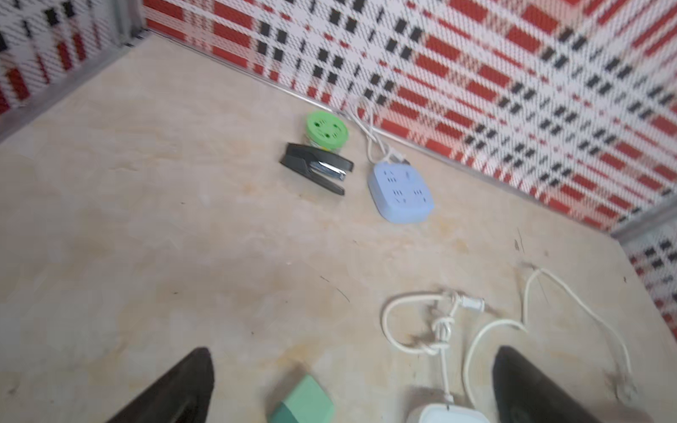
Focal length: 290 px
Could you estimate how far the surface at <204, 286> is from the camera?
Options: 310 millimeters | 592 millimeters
310 millimeters

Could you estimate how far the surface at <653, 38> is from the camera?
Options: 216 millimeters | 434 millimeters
434 millimeters

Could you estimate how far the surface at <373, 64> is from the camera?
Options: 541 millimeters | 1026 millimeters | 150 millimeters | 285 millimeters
541 millimeters

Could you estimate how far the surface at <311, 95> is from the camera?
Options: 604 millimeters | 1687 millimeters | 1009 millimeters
604 millimeters

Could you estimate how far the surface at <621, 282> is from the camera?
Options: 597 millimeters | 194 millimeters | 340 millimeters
597 millimeters

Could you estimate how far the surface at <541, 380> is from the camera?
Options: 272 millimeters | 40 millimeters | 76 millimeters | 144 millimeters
76 millimeters

